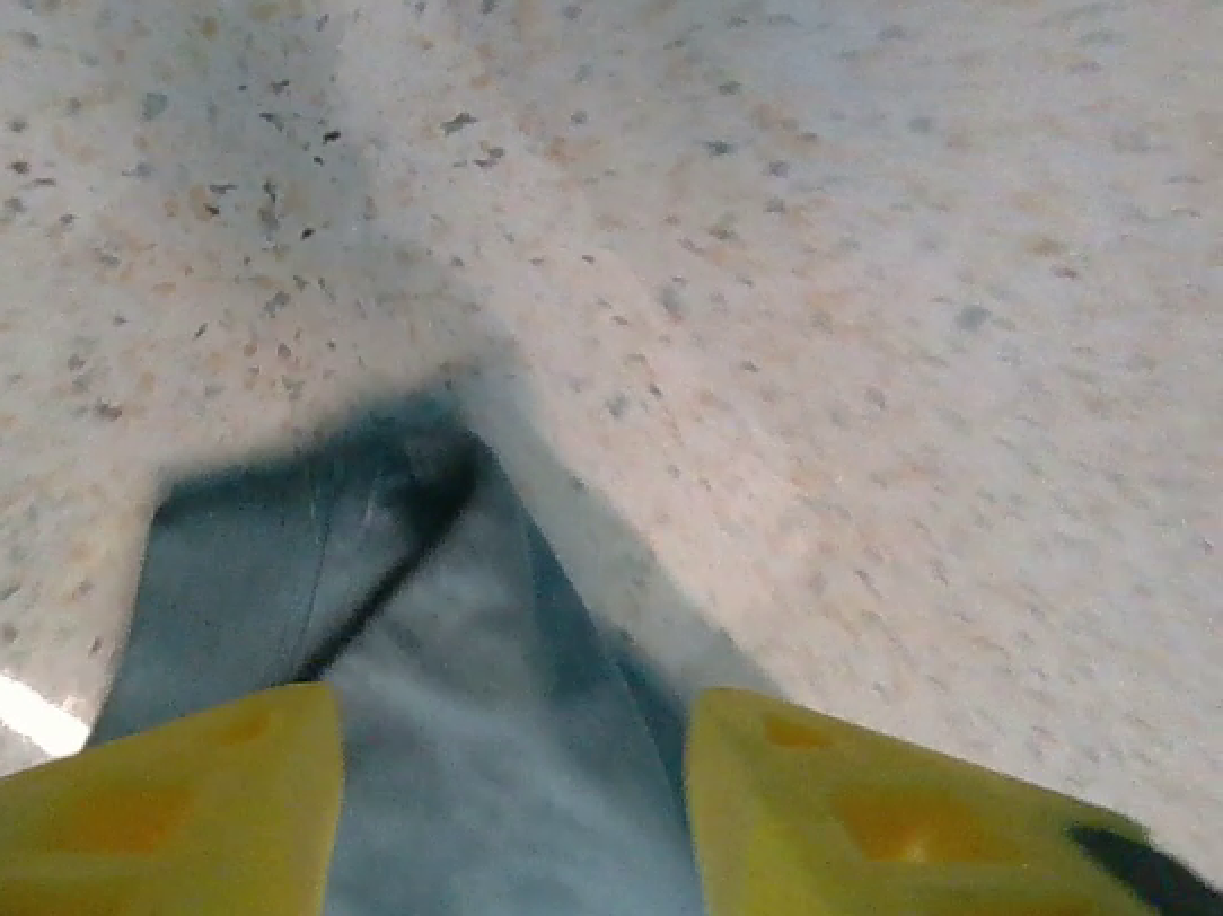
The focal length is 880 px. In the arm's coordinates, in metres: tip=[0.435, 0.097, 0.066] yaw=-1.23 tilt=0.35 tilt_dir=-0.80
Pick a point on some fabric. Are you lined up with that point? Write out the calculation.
Fabric: at (377, 562)
Where the gripper would land: (412, 523)
Offset right in the image ≈ -0.005 m
Offset up in the image ≈ -0.006 m
Image right, in the arm's axes = (cos(yaw), sin(yaw)) = (cos(-1.23), sin(-1.23)) = (0.334, -0.942)
Image up, in the arm's axes = (-sin(yaw), cos(yaw)) = (0.942, 0.334)
Move = offset right × image right + offset up × image up = -0.005 × (0.334, -0.942) + (-0.006) × (0.942, 0.334) = (-0.007, 0.003) m
Goal = tip + move = (0.435, 0.097) + (-0.007, 0.003) = (0.428, 0.100) m
Distance to move = √((-0.007)² + 0.003²) = 0.008 m
Lined up (within 0.02 m)? 0.008 < 0.02, so yes
